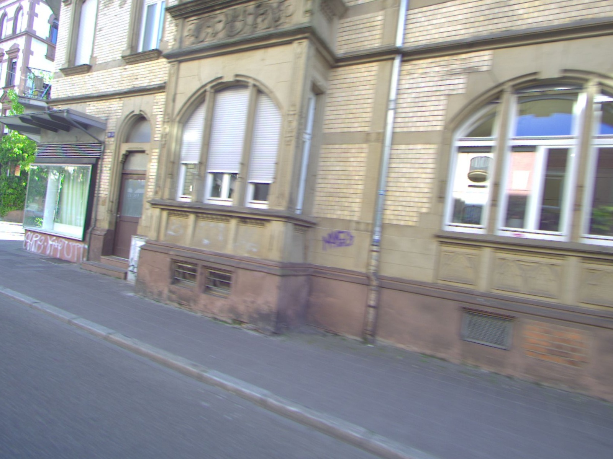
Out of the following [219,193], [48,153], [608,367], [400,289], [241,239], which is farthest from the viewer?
[48,153]

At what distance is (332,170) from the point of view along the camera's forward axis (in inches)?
262

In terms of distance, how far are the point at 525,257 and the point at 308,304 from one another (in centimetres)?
332

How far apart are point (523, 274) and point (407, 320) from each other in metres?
1.70

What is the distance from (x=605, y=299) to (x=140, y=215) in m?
9.30

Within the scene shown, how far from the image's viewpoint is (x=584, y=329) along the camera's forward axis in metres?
4.87

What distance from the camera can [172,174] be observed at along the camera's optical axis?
7229mm

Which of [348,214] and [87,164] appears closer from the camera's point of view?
[348,214]

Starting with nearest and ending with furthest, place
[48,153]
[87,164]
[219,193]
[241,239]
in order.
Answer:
[241,239]
[219,193]
[87,164]
[48,153]

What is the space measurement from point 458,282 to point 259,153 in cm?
375

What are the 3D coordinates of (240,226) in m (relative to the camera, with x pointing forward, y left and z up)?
(6.39, 1.13, 0.05)

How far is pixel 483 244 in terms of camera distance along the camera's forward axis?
5.55 m

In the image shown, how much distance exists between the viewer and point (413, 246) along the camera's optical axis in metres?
6.04

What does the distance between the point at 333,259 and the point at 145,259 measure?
3.60 metres

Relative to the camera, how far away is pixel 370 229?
20.5 feet

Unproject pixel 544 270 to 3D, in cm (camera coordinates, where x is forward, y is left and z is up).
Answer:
(525, -320, -53)

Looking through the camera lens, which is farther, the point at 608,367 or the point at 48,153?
the point at 48,153

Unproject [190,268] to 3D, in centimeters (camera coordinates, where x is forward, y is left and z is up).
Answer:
(686, 215, -69)

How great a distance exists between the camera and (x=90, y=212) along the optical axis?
10.0m

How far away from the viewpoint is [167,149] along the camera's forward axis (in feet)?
23.8

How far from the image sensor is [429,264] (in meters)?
5.89

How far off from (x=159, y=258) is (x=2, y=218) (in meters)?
25.0

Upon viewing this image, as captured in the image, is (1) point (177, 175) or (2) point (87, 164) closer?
(1) point (177, 175)
